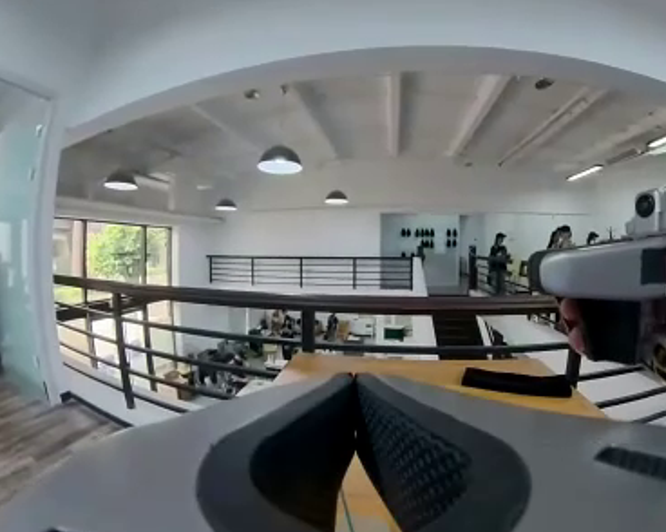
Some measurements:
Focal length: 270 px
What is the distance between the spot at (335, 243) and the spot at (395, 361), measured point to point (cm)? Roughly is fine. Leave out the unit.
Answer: 575
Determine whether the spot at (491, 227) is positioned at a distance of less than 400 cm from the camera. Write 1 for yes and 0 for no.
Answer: 0
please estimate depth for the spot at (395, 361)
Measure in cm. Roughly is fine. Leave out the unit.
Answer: 103
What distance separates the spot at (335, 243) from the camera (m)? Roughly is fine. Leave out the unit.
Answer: 6.70
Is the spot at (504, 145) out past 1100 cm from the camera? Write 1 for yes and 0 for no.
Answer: 0
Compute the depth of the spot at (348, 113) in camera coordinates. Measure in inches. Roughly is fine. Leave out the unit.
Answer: 169
